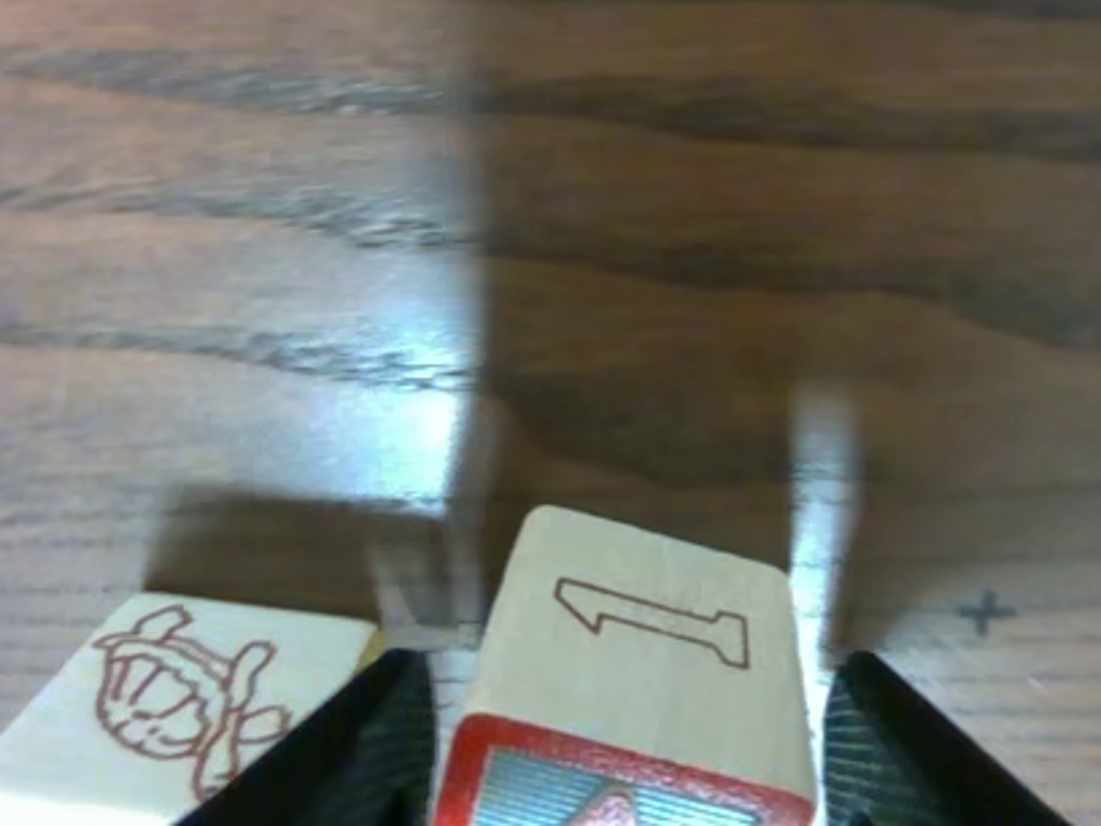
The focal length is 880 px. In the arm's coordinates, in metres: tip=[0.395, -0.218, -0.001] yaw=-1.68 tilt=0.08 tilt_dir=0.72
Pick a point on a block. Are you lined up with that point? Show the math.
Block: pixel (630, 757)
Spot straight below the gripper: (616, 647)
Gap right in the picture ≈ 0.004 m
Gap up in the picture ≈ 0.013 m (measured in the arm's xy plane; from this camera angle, the point appears below the landing spot)
Picture right, in the arm's axes = (cos(yaw), sin(yaw)) = (cos(-1.68), sin(-1.68)) = (-0.109, -0.994)
Picture up, in the arm's axes = (-sin(yaw), cos(yaw)) = (0.994, -0.109)
Move = gap right × picture right + gap up × picture up = 0.004 × (-0.109, -0.994) + 0.013 × (0.994, -0.109) = (0.012, -0.005) m
Target = tip + move = (0.395, -0.218) + (0.012, -0.005) = (0.407, -0.223) m
Length of the move = √(0.012² + (-0.005)²) = 0.013 m
Lined up (within 0.02 m)? 0.013 < 0.02, so yes
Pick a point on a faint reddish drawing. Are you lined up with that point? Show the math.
Faint reddish drawing: pixel (174, 711)
Spot straight below the gripper: (616, 647)
Gap right in the picture ≈ -0.043 m
Gap up in the picture ≈ 0.003 m
Picture right, in the arm's axes = (cos(yaw), sin(yaw)) = (cos(-1.68), sin(-1.68)) = (-0.109, -0.994)
Picture up, in the arm's axes = (-sin(yaw), cos(yaw)) = (0.994, -0.109)
Move = gap right × picture right + gap up × picture up = -0.043 × (-0.109, -0.994) + 0.003 × (0.994, -0.109) = (0.008, 0.042) m
Target = tip + move = (0.395, -0.218) + (0.008, 0.042) = (0.403, -0.176) m
Length of the move = √(0.008² + 0.042²) = 0.043 m
Lined up (within 0.02 m)? 0.043 ≥ 0.02, so no
